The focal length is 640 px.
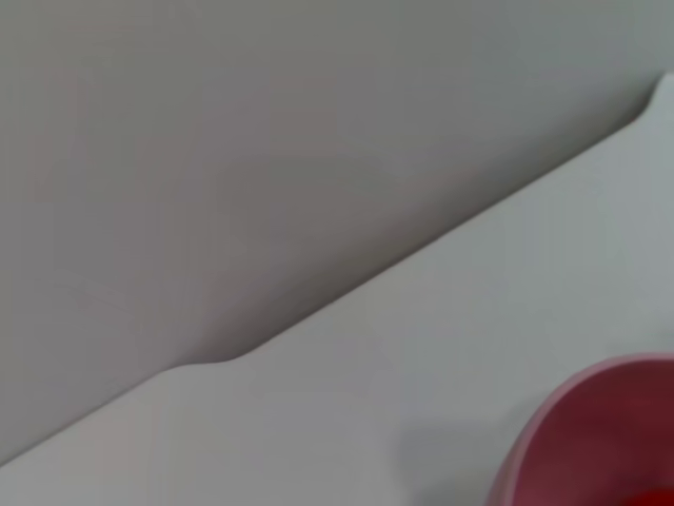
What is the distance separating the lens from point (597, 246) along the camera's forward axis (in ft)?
1.277

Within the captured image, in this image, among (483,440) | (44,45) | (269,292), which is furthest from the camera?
(269,292)

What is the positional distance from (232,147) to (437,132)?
0.449ft

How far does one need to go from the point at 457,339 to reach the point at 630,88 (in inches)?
9.46

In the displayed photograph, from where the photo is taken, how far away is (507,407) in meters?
0.340

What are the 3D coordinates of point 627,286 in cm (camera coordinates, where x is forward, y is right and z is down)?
(36.7, 16.8, 1.7)

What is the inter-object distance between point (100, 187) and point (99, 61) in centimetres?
6.3

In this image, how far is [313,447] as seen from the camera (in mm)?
355

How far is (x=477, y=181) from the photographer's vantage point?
450 millimetres

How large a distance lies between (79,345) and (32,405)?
5.1 centimetres

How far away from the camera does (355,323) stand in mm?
401

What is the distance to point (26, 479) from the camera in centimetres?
39.1

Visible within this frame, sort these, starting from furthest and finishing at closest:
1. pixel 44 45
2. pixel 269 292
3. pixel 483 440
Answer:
pixel 269 292
pixel 483 440
pixel 44 45

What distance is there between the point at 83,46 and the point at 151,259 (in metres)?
0.124

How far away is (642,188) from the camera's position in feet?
1.339

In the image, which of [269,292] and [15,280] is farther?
[269,292]

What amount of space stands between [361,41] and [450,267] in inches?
6.02

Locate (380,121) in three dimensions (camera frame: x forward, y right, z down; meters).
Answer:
(0.372, 0.029, -0.078)

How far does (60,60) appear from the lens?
0.268 meters

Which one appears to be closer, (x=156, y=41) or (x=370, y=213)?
(x=156, y=41)

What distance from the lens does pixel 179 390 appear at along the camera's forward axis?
404mm

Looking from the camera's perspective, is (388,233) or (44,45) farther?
(388,233)

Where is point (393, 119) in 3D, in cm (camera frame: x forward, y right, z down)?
(37.6, 3.7, -8.0)
